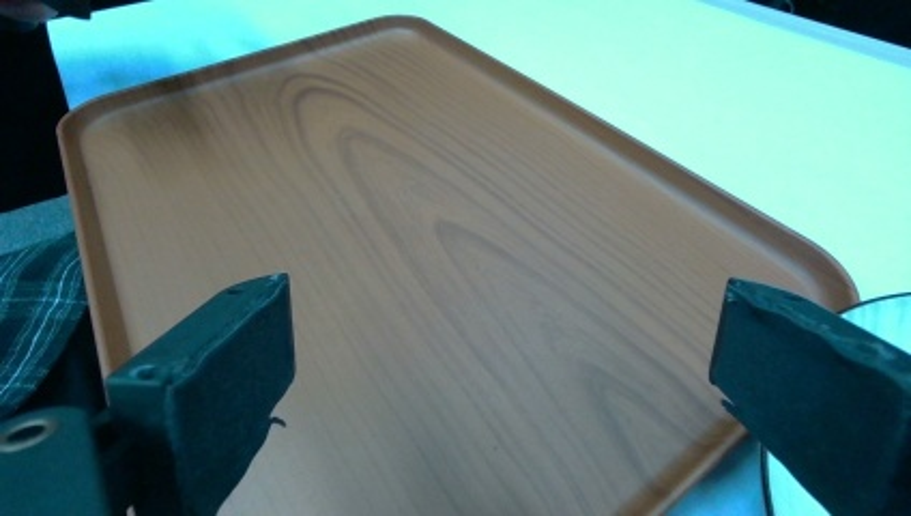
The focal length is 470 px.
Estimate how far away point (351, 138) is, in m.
0.291
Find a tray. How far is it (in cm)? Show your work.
Pixel: (430, 246)
Edge pixels: (84, 266), (841, 266)
Size in pixels = 841 − 84 = 757 px
Actual size ≈ 33.0 cm
Distance = focal length × actual size / size in pixels = 470 × 33.0 / 757 = 20.5 cm
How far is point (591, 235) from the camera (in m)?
0.224
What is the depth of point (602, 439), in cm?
15.9
